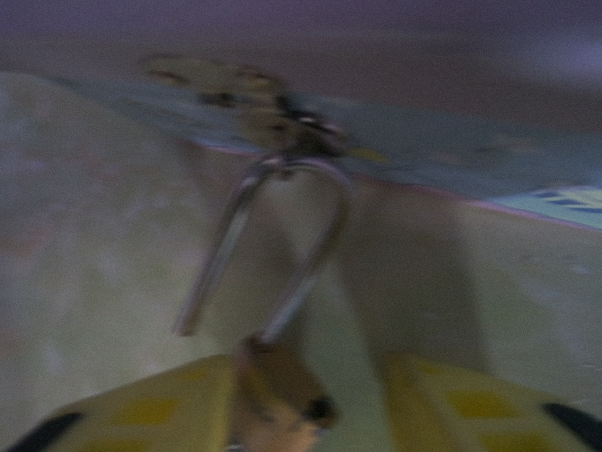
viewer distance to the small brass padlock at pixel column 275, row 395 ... 0.089 m
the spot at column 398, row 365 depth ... 0.080 m
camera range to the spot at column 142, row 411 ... 0.071 m
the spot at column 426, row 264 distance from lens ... 0.094 m
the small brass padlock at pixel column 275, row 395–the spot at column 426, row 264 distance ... 0.050 m
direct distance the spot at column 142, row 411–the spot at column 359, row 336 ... 0.055 m
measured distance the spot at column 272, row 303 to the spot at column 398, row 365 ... 0.045 m
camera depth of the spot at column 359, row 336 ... 0.099 m
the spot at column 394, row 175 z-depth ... 0.088 m
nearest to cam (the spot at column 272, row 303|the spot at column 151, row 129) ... the spot at column 272, row 303
